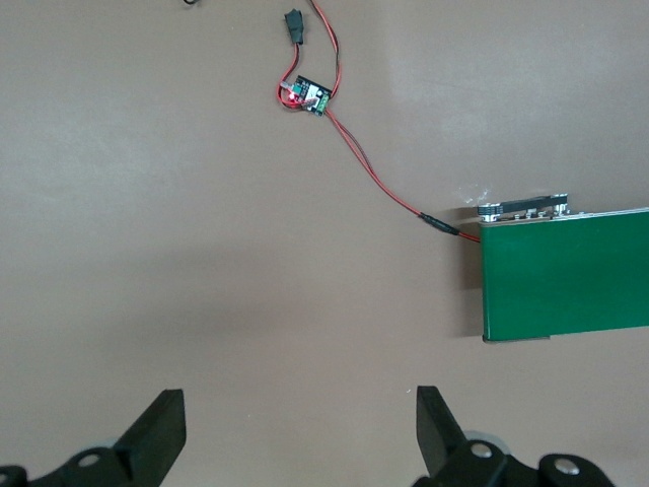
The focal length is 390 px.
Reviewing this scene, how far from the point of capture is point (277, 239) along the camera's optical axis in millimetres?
554

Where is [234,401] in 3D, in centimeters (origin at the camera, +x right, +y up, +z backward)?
(-14.3, -23.6, -60.2)

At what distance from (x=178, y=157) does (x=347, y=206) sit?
240 millimetres

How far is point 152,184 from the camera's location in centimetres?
54.3

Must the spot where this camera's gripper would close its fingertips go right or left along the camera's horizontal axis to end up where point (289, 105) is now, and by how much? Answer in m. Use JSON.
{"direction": "left", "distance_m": 0.040}

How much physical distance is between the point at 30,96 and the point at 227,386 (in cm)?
48.7

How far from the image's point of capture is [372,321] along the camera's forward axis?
57.4 centimetres

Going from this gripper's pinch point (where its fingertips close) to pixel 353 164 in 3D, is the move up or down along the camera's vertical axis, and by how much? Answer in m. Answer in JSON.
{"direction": "up", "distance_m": 0.174}

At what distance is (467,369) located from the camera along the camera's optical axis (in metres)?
0.585

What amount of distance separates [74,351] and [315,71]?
0.542 metres

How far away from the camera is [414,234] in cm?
54.9

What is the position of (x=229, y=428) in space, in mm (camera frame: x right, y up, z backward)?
(-154, -283, -612)

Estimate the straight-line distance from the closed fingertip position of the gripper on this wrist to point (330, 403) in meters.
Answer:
0.470

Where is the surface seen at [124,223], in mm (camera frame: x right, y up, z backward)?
(-289, 34, -554)

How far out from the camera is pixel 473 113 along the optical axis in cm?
51.7

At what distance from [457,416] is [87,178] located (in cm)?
64.4

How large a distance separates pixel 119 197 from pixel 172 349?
0.235 meters

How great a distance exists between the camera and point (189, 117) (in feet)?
1.722

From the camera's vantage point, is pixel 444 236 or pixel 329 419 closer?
pixel 444 236

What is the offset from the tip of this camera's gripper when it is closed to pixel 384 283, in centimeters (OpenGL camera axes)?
(9.2, 1.1, -39.9)

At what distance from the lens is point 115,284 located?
572mm

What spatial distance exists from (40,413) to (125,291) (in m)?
0.254

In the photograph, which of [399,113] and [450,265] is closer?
[399,113]

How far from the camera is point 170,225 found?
0.554 m
